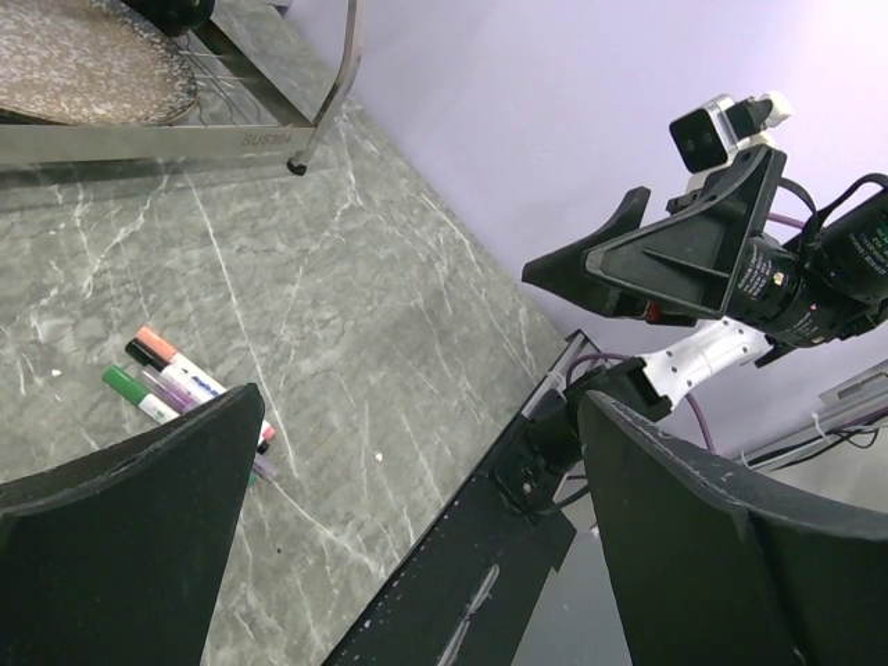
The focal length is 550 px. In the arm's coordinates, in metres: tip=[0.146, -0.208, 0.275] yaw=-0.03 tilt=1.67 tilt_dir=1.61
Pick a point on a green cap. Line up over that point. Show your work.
Green cap: pixel (115, 375)
Where the gripper would land: (144, 641)
Error right in the image ≈ -0.079 m
Error up in the image ≈ 0.147 m
Image right, in the arm's axes = (cos(yaw), sin(yaw)) = (cos(-0.03), sin(-0.03)) = (1.000, -0.030)
Image up, in the arm's axes = (-sin(yaw), cos(yaw)) = (0.030, 1.000)
Move = error right × image right + error up × image up = -0.079 × (1.000, -0.030) + 0.147 × (0.030, 1.000) = (-0.075, 0.149) m
Target = tip + move = (0.146, -0.208) + (-0.075, 0.149) = (0.071, -0.059) m
Length of the move = √((-0.075)² + 0.149²) = 0.167 m
Lined up to begin with (within 0.02 m)? 0.167 ≥ 0.02, so no
